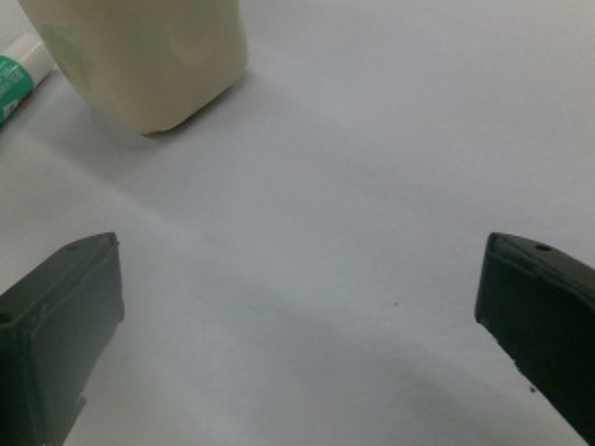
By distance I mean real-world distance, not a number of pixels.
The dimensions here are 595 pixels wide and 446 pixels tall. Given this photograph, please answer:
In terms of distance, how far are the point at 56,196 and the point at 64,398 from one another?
0.144m

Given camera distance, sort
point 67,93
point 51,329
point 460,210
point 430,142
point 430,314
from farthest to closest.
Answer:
point 67,93 > point 430,142 > point 460,210 > point 430,314 > point 51,329

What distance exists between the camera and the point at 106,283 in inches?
3.28

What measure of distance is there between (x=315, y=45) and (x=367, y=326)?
0.563ft

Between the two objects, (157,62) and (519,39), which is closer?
(157,62)

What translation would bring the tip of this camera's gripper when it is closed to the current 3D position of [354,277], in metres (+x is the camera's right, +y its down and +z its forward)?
(0.021, 0.013, 0.033)

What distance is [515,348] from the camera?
86 mm

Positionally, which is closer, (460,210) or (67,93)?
(460,210)

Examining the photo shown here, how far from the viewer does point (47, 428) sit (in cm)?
6.0

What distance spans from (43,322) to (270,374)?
3.19 inches

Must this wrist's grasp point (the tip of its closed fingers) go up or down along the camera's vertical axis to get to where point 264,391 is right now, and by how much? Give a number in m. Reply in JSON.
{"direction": "down", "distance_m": 0.046}

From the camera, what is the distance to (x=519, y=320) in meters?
0.085

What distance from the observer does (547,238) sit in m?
0.150

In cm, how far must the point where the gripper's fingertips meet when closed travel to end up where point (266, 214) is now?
5.5

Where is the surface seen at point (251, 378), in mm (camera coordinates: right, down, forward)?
(-15, 49, 127)

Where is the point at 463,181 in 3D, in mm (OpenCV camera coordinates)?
(66, -17, 168)

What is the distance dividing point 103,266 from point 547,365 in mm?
88

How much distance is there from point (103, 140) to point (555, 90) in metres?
0.221

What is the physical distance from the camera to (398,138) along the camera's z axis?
0.609ft

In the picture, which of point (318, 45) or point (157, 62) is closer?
point (157, 62)

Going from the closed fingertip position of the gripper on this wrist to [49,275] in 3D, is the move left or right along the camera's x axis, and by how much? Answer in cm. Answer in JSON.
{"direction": "left", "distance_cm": 4.4}

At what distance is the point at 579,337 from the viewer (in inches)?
2.80

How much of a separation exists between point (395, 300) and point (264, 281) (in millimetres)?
45

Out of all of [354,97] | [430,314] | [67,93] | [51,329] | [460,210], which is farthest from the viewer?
[67,93]

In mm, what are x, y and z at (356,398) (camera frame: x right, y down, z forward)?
(17, 52, 121)

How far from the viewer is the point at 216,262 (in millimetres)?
153

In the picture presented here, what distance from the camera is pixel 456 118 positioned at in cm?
19.1
